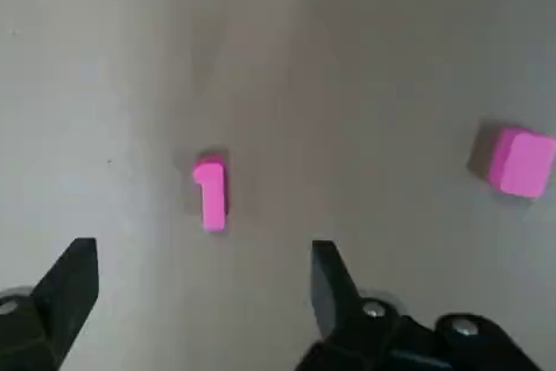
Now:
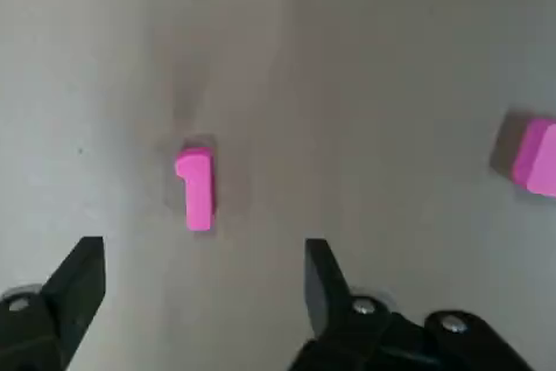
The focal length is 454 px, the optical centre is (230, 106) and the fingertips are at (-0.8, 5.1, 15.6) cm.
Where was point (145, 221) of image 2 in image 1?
[165, 225]
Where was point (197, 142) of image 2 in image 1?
[212, 152]
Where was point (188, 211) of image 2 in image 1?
[204, 215]
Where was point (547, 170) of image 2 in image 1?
[518, 173]
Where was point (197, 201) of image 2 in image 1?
[211, 205]
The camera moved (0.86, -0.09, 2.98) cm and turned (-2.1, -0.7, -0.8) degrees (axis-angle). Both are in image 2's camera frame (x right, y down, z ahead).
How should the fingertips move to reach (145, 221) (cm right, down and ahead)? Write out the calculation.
In image 1: (165, 225)
Lens distortion: small
With the camera's turn undone = (165, 225) rotated by (2.1, 0.7, 0.8) degrees = (170, 206)
Shift in x = 170 - 145 = 25 px
Pixels from centre = 170 - 230 = -60 px
Depth = (focal length * move right - pixels from centre * move ahead) / shift = (454 * 0.86 - (-60) * 2.98) / 25 = (390.44 - (-178.8)) / 25 = 569.24 / 25 = 22.8 cm
Right of the camera = (x - centre x) * depth / focal length = (145 - 230) * 22.8 / 454 = -4.3 cm
Down from the camera = (y - centre y) * depth / focal length = (221 - 106) * 22.8 / 454 = 5.8 cm
Offset = (right, down, depth) - fingertips = (-4.3, 5.8, 22.8) - (-0.8, 5.1, 15.6) = (-3.5, 0.7, 7.2) cm
Between the fingers? no
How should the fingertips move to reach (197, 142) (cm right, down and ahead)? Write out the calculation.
In image 1: (212, 152)
Lens distortion: small
With the camera's turn undone = (212, 152) rotated by (2.1, 0.7, 0.8) degrees = (217, 135)
Shift in x = 217 - 197 = 20 px
Pixels from centre = 217 - 230 = -13 px
Depth = (focal length * move right - pixels from centre * move ahead) / shift = (454 * 0.86 - (-13) * 2.98) / 20 = (390.44 - (-38.74)) / 20 = 429.18 / 20 = 21.5 cm
Right of the camera = (x - centre x) * depth / focal length = (197 - 230) * 21.5 / 454 = -1.6 cm
Down from the camera = (y - centre y) * depth / focal length = (142 - 106) * 21.5 / 454 = 1.7 cm
Offset = (right, down, depth) - fingertips = (-1.6, 1.7, 21.5) - (-0.8, 5.1, 15.6) = (-0.8, -3.4, 5.9) cm
Between the fingers? no
